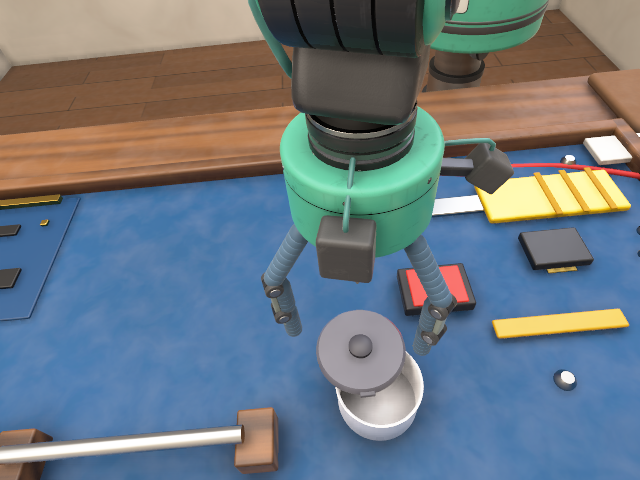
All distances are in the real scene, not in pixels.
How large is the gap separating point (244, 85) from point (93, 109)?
83.9 cm

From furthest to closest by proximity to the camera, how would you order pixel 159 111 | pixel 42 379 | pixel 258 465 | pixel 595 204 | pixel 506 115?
pixel 159 111
pixel 506 115
pixel 595 204
pixel 42 379
pixel 258 465

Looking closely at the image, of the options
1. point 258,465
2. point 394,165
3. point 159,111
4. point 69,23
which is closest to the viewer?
point 394,165

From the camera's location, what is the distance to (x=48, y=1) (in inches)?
96.59

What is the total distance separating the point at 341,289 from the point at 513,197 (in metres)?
0.31

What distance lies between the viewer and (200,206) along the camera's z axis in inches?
27.94

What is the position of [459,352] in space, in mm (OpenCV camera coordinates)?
(170, 137, 515)

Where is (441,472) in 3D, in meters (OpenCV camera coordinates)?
(0.125, 0.240, 0.435)

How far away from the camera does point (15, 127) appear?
2.27 m

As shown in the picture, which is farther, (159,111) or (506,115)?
(159,111)

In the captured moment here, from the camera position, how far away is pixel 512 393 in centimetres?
47.9

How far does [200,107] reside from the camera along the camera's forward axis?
7.412 ft

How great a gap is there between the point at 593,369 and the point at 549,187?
291mm

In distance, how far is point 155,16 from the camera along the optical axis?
2553 millimetres

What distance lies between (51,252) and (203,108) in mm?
1756

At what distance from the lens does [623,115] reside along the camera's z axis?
30.13 inches

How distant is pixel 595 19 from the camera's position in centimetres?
233.9

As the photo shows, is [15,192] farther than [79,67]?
No

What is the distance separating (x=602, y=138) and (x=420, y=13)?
2.339 feet

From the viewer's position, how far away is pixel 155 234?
67.7 cm

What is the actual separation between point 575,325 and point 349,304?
0.912 ft

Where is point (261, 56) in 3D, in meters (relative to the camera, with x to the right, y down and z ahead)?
(-0.356, -1.115, 2.565)

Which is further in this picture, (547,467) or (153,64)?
(153,64)
